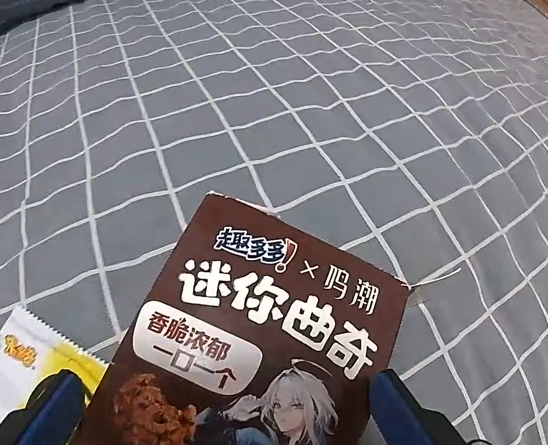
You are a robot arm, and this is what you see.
Is the spot at x=287, y=332 further back in the scene than the spot at x=196, y=88? Return JSON.
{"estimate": false}
Is the spot at x=378, y=137 further back in the scene than the spot at x=479, y=107? Return JSON.
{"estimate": false}
Is the spot at x=184, y=132 further back in the scene than the spot at x=415, y=402? Return JSON.
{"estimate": true}
